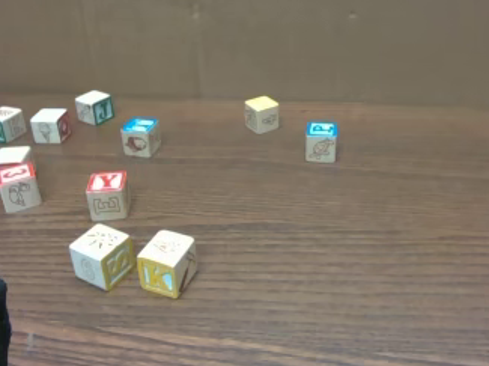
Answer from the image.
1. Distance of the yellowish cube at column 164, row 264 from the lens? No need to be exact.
0.32 m.
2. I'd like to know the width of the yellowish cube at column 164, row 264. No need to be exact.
0.05 m.
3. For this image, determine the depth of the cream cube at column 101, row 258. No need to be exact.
0.33 m.
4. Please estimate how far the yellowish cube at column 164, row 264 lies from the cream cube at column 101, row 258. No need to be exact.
0.04 m.
